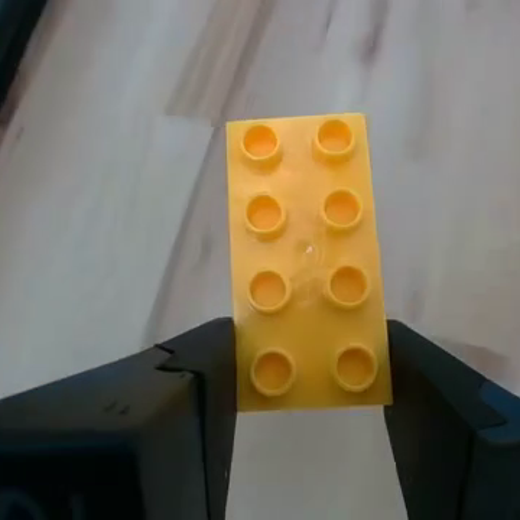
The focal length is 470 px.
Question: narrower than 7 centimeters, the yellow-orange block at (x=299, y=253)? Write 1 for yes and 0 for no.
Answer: 1

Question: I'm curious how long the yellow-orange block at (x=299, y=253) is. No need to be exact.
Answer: 6 centimeters

